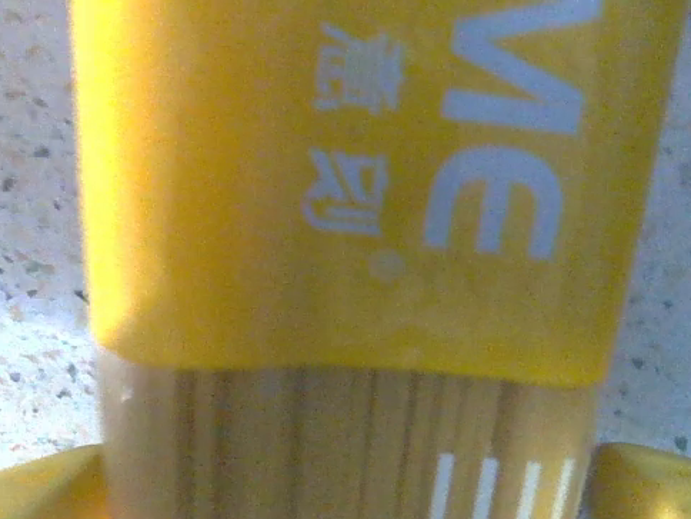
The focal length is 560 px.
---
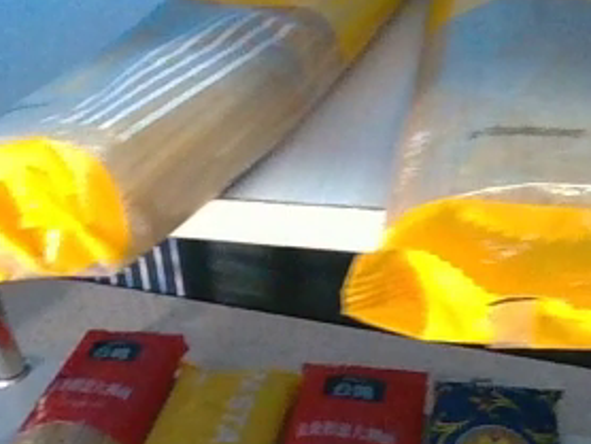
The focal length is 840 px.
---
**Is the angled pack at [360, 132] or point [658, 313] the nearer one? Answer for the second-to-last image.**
In the comparison between the angled pack at [360, 132] and point [658, 313], the closer to the camera is the angled pack at [360, 132].

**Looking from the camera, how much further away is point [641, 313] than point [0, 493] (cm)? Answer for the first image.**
Subtracting the depth of point [0, 493] from that of point [641, 313] gives 2.1 cm.

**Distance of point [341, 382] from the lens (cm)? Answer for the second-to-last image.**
The camera is separated from point [341, 382] by 7.0 cm.

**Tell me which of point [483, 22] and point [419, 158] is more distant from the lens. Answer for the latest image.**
When point [483, 22] and point [419, 158] are compared by camera distance, the farther is point [483, 22].

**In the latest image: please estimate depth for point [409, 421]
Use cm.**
The estimated depth of point [409, 421] from the camera is 51.7 cm.

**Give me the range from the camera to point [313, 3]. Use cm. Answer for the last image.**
The picture puts point [313, 3] at a depth of 30.3 cm.

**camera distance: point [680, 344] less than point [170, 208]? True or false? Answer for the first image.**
False

